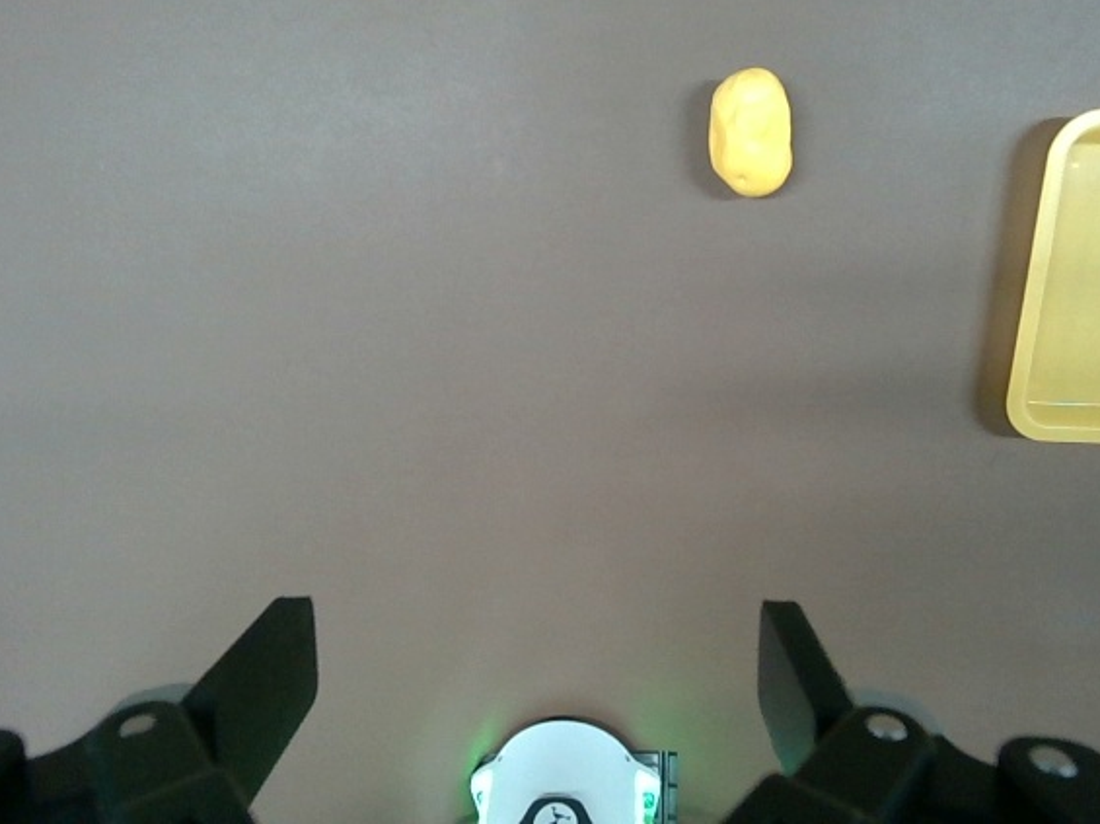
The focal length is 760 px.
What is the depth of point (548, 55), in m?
0.589
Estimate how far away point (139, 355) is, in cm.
66.7
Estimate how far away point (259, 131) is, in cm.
61.5
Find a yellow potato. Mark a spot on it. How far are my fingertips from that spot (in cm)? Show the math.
Where the fingertips would meet: at (538, 650), depth ≈ 16.4 cm
Yellow potato: at (750, 113), depth ≈ 54.1 cm
Forward = object depth − fingertip depth = 54.1 − 16.4 = 37.7 cm
Right of the fingertips ≈ 12.8 cm
Down from the fingertips ≈ -24.2 cm
Distance = √(forward² + right² + down²) = √(37.7² + 12.8² + (-24.2)²) = 46.6 cm
